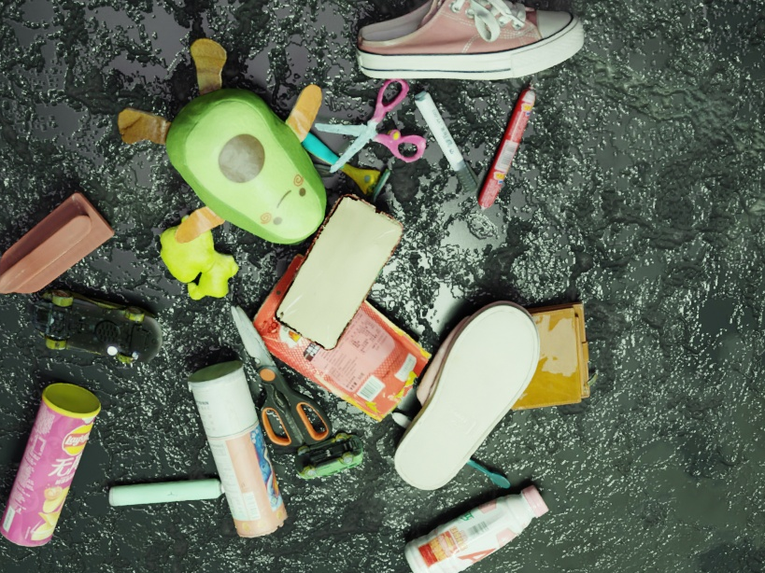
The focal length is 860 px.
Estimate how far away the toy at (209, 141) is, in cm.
92.6
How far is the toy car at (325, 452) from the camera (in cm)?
111.4
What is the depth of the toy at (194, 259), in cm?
101.6
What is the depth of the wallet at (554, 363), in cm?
107.3
